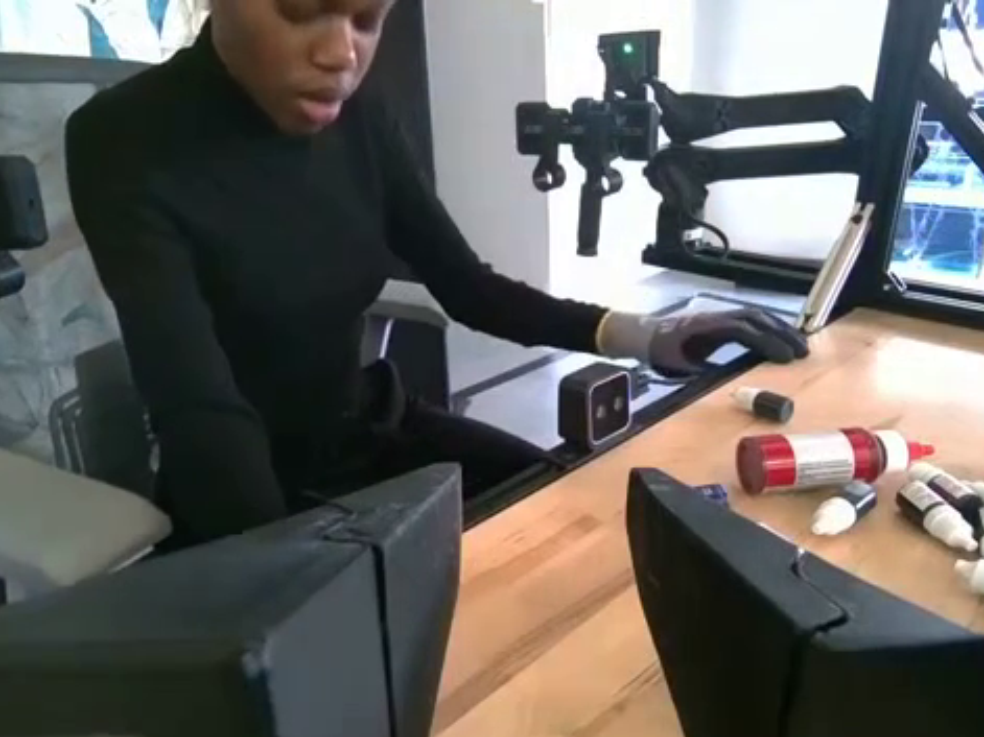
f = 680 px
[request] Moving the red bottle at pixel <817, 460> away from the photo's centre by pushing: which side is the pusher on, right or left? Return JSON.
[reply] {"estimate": "left"}
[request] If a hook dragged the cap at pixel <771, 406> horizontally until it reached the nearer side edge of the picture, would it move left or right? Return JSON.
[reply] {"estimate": "right"}
